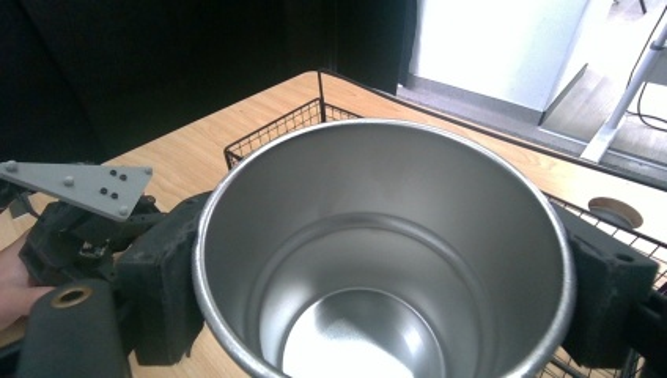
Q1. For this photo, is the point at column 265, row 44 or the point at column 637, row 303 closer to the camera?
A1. That would be the point at column 637, row 303.

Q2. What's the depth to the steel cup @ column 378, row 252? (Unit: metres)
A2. 0.12 metres.

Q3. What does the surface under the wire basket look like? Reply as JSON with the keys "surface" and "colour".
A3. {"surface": "wood-look tabletop", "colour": "light brown"}

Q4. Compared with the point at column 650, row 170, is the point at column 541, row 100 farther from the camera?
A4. yes

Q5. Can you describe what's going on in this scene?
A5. Black gripper jaws hold a shiny, empty metal cup, seen from above its open rim. Behind it are a black wire basket and a light wood-coloured tabletop, and part of a hand shows at the left edge. The background has a dark area on the left and a bright white surface near the floor on the right.

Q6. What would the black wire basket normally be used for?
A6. Holding or storing items

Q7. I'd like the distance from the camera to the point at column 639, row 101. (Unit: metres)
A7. Looks like 1.82 metres.

